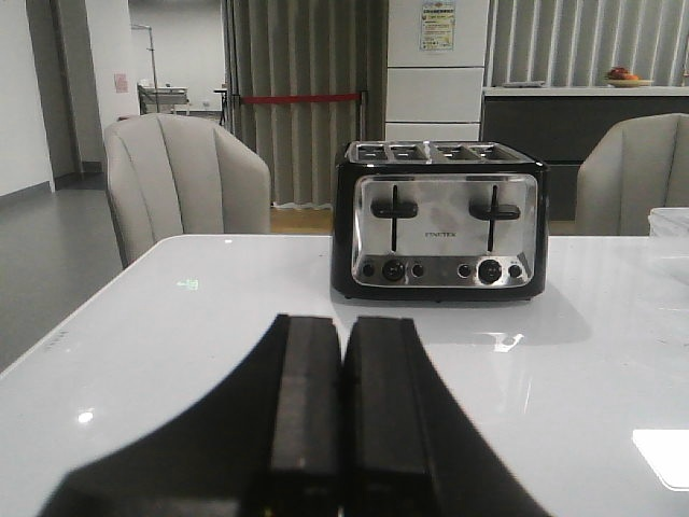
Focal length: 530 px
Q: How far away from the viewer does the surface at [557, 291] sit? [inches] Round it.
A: about 27 in
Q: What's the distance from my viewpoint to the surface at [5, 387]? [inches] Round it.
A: about 19 in
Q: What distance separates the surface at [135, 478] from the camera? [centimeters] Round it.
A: about 6 cm
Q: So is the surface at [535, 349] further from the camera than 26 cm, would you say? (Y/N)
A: Y
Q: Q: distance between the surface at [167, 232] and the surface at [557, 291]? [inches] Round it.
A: about 44 in
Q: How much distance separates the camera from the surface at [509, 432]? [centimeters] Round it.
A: about 42 cm
